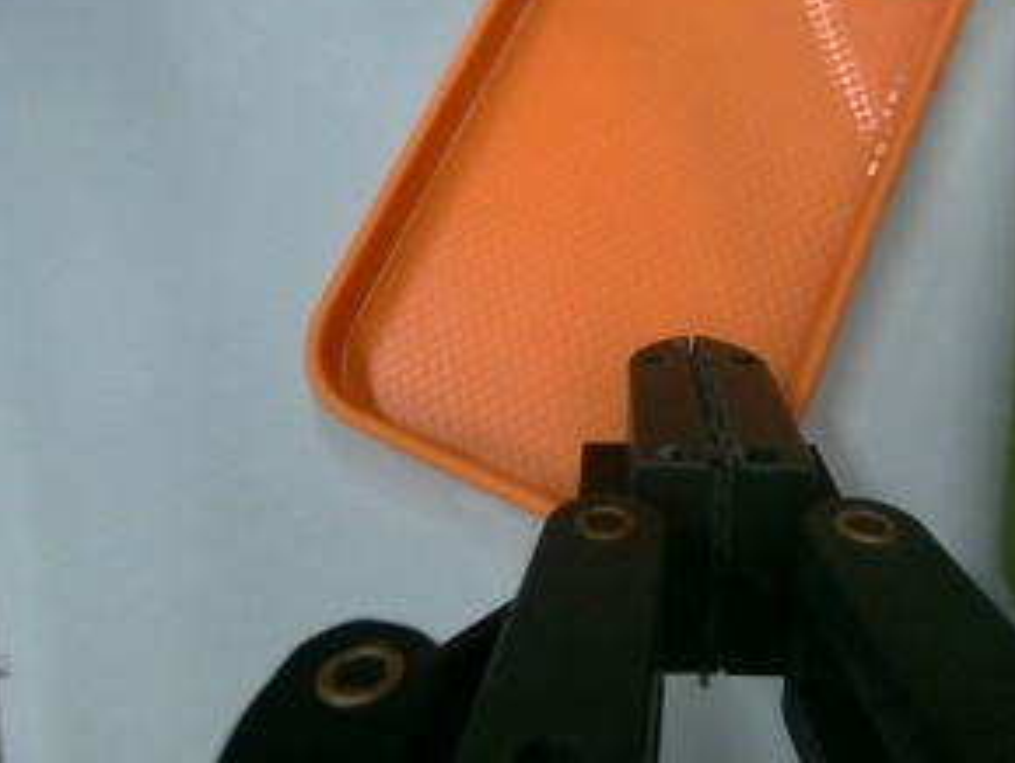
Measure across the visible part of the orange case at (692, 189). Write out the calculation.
Physical size ≈ 7.7 cm
Endpoints: (443, 90), (862, 257)
Size in pixels = √((862 - 443)² + (257 - 90)²) = 451 px
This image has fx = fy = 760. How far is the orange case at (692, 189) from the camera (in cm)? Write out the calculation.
Depth = focal length · physical size / size in pixels = 760 · 7.7 / 451 = 13.0 cm
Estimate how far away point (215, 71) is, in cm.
14.4
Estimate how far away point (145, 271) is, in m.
0.133
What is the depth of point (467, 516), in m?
0.117
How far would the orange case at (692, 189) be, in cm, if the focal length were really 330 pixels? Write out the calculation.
Depth = focal length · physical size / size in pixels = 330 · 7.7 / 451 = 5.6 cm
